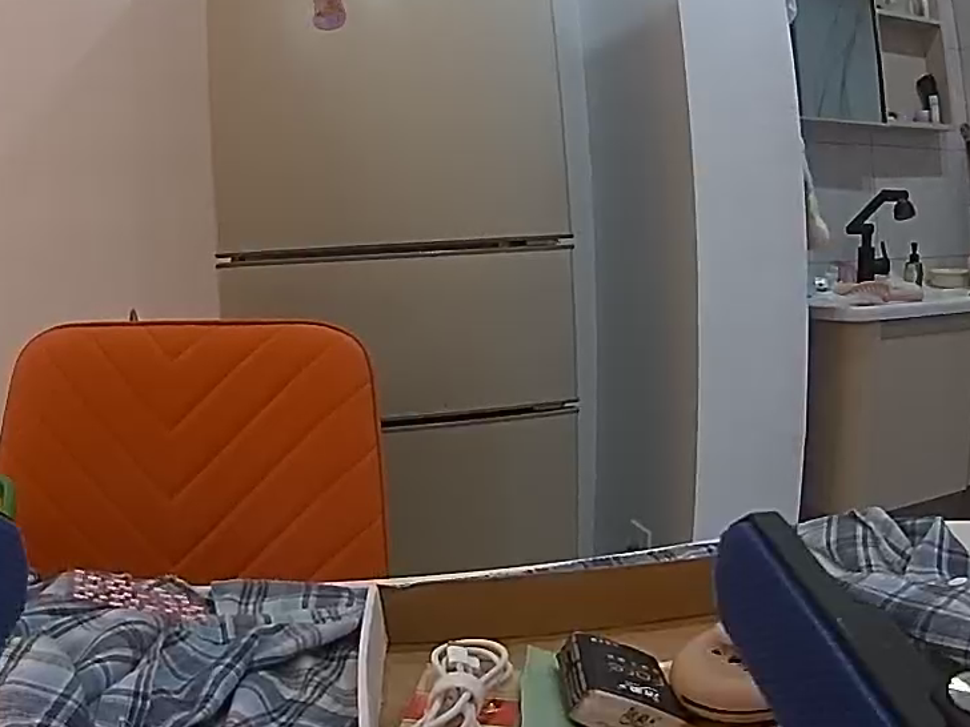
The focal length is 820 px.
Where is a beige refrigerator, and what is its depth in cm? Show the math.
Position in the image: (379, 9)
Opposite edges: (215, 169), (563, 153)
Apparent span = sqrt((563 - 215)^2 + (169 - 153)^2) = 348 px
True span: about 50.7 cm
Depth = focal length * true span / apparent span = 820 * 50.7 / 348 = 119.5 cm
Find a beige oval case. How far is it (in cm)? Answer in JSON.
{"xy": [712, 682], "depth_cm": 30.2}
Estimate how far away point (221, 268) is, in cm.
113.0
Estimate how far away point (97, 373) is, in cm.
69.1
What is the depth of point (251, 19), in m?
1.13
